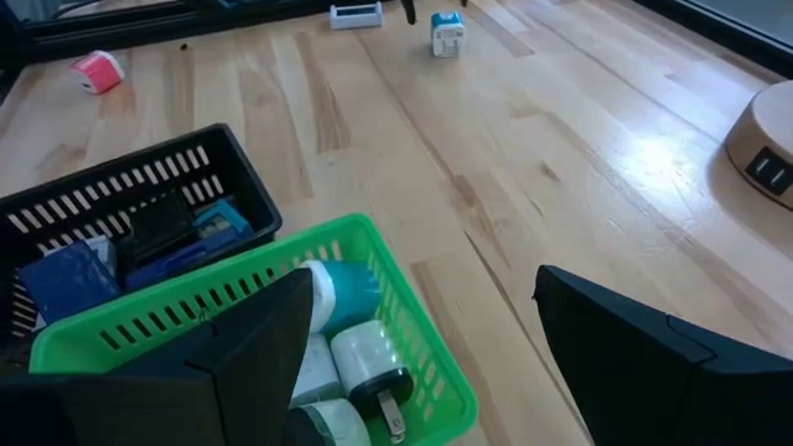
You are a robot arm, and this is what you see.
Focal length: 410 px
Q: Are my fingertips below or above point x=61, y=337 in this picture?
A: In the picture, the fingertips are above point x=61, y=337.
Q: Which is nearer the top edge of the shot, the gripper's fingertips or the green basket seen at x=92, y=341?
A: The gripper's fingertips are closer to the top edge than the green basket seen at x=92, y=341.
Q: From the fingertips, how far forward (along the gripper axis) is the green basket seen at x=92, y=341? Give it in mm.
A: The green basket seen at x=92, y=341 is 52 mm ahead.
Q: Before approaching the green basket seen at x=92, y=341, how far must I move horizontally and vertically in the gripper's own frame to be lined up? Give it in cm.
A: You'd move 14.6 cm left and 5.8 cm down.
